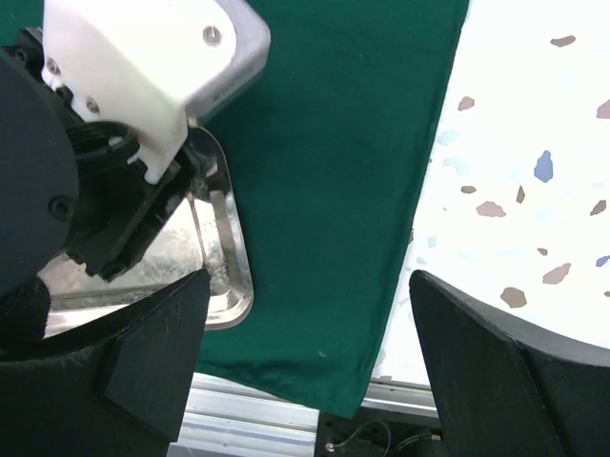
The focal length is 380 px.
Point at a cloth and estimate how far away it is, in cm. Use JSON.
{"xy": [327, 142], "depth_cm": 26.2}
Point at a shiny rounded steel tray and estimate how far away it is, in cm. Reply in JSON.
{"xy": [200, 237], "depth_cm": 29.0}
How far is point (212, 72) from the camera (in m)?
0.121
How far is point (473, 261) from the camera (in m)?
0.282
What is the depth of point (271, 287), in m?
0.300
